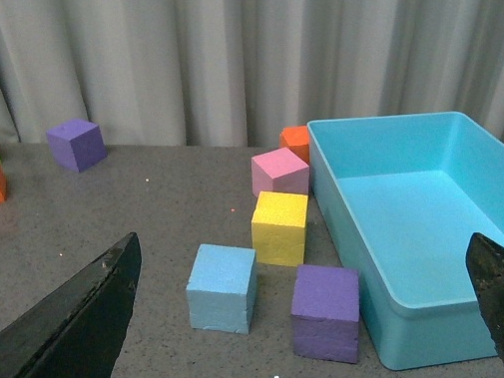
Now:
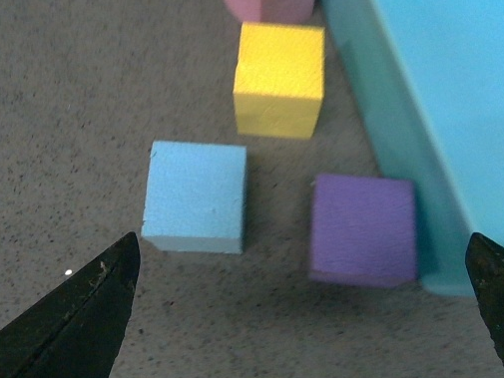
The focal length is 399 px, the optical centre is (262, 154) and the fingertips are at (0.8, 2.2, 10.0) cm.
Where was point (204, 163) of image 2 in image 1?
[229, 255]
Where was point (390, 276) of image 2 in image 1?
[342, 321]
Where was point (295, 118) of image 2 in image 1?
[290, 246]
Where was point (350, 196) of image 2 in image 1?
[318, 276]
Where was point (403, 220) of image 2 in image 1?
[351, 290]
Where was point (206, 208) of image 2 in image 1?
[227, 278]
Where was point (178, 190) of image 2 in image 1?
[211, 268]
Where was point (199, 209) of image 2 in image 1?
[223, 278]
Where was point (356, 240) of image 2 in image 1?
[320, 299]
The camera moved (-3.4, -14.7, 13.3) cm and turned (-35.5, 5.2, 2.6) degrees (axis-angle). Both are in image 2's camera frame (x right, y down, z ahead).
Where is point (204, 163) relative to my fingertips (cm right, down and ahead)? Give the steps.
Same point in image 1: (229, 255)
Lens distortion: small
Corrected for the turn = (229, 255) rotated by (35.5, -5.2, -2.6) degrees = (188, 1)
Disparity in y = 1 - 163 = -162 px
Pixels from centre = 1 - 154 = -153 px
Depth = (focal length * move down - pixels from centre * move ahead) / disparity = (399 * (-14.7) - (-153) * 13.3) / (-162) = (-5865.3 - (-2034.9)) / (-162) = -3830.4 / (-162) = 23.6 cm
Right of the camera = (x - centre x) * depth / focal length = (204 - 262) * 23.6 / 399 = -3.4 cm
Down from the camera = (y - centre y) * depth / focal length = (163 - 154) * 23.6 / 399 = 0.5 cm
From the fingertips = (right, down, depth) - fingertips = (-3.4, 0.5, 23.6) - (0.8, 2.2, 10.0) = (-4.2, -1.7, 13.6) cm
Between the fingers? no
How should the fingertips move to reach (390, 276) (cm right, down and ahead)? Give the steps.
Same point in image 1: (342, 321)
Lens distortion: small
Corrected for the turn = (342, 321) rotated by (35.5, -5.2, -2.6) degrees = (302, 60)
Disparity in y = 60 - 276 = -216 px
Pixels from centre = 60 - 154 = -94 px
Depth = (focal length * move down - pixels from centre * move ahead) / disparity = (399 * (-14.7) - (-94) * 13.3) / (-216) = (-5865.3 - (-1250.2)) / (-216) = -4615.1 / (-216) = 21.4 cm
Right of the camera = (x - centre x) * depth / focal length = (390 - 262) * 21.4 / 399 = 6.9 cm
Down from the camera = (y - centre y) * depth / focal length = (276 - 154) * 21.4 / 399 = 6.5 cm
From the fingertips = (right, down, depth) - fingertips = (6.9, 6.5, 21.4) - (0.8, 2.2, 10.0) = (6.1, 4.3, 11.4) cm
Between the fingers? no
